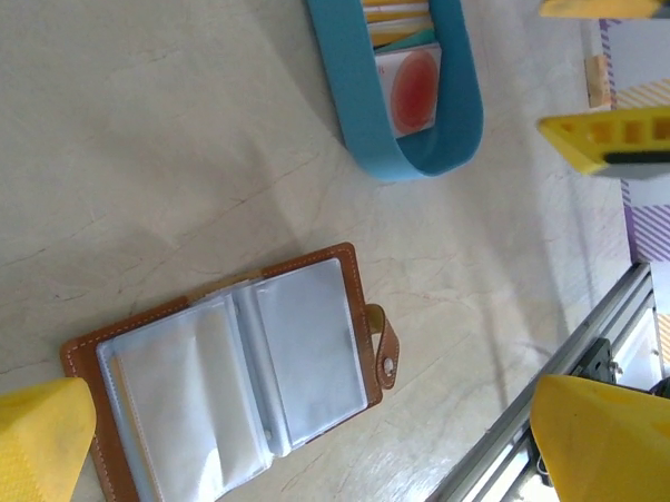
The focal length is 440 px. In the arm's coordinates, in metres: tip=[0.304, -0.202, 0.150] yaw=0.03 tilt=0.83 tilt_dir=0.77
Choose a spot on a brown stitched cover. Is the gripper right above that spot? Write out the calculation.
Brown stitched cover: at (80, 362)
Spot straight below the gripper: (132, 334)
Offset right in the picture ≈ -0.019 m
Offset up in the picture ≈ -0.010 m
Picture right, in the arm's axes = (cos(yaw), sin(yaw)) = (cos(0.03), sin(0.03)) = (1.000, 0.030)
Picture up, in the arm's axes = (-sin(yaw), cos(yaw)) = (-0.030, 1.000)
Move = offset right × picture right + offset up × picture up = -0.019 × (1.000, 0.030) + (-0.010) × (-0.030, 1.000) = (-0.019, -0.011) m
Goal = tip + move = (0.304, -0.202) + (-0.019, -0.011) = (0.285, -0.213) m
Length of the move = √((-0.019)² + (-0.011)²) = 0.022 m
Lined up (within 0.02 m)? 0.022 ≥ 0.02, so no
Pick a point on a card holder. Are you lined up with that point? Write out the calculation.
Card holder: at (210, 384)
Spot straight below the gripper: (132, 334)
Offset right in the picture ≈ 0.036 m
Offset up in the picture ≈ -0.027 m
Picture right, in the arm's axes = (cos(yaw), sin(yaw)) = (cos(0.03), sin(0.03)) = (1.000, 0.030)
Picture up, in the arm's axes = (-sin(yaw), cos(yaw)) = (-0.030, 1.000)
Move = offset right × picture right + offset up × picture up = 0.036 × (1.000, 0.030) + (-0.027) × (-0.030, 1.000) = (0.037, -0.026) m
Goal = tip + move = (0.304, -0.202) + (0.037, -0.026) = (0.341, -0.228) m
Length of the move = √(0.037² + (-0.026)²) = 0.045 m
Lined up (within 0.02 m)? 0.045 ≥ 0.02, so no
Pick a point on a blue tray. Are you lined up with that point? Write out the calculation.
Blue tray: at (431, 151)
Spot straight below the gripper: (132, 334)
Offset right in the picture ≈ 0.201 m
Offset up in the picture ≈ 0.109 m
Picture right, in the arm's axes = (cos(yaw), sin(yaw)) = (cos(0.03), sin(0.03)) = (1.000, 0.030)
Picture up, in the arm's axes = (-sin(yaw), cos(yaw)) = (-0.030, 1.000)
Move = offset right × picture right + offset up × picture up = 0.201 × (1.000, 0.030) + 0.109 × (-0.030, 1.000) = (0.198, 0.115) m
Goal = tip + move = (0.304, -0.202) + (0.198, 0.115) = (0.502, -0.087) m
Length of the move = √(0.198² + 0.115²) = 0.229 m
Lined up (within 0.02 m)? 0.229 ≥ 0.02, so no
